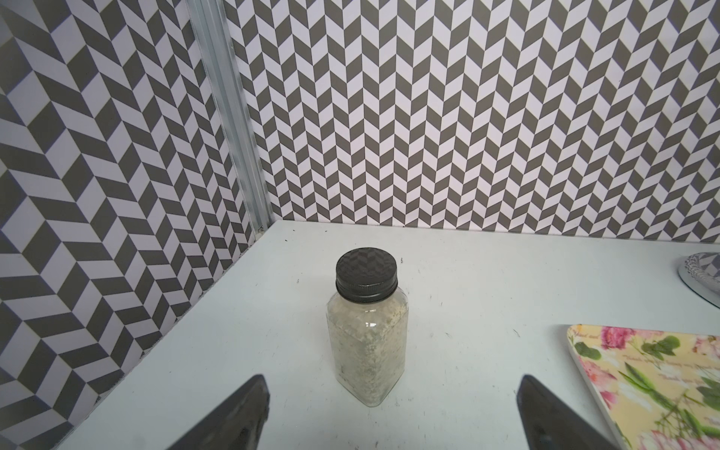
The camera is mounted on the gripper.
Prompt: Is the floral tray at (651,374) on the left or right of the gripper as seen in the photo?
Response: Right

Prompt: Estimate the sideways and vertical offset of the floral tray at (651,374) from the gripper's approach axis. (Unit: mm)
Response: 253 millimetres right and 121 millimetres down

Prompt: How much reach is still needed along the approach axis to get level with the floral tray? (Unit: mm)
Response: About 86 millimetres

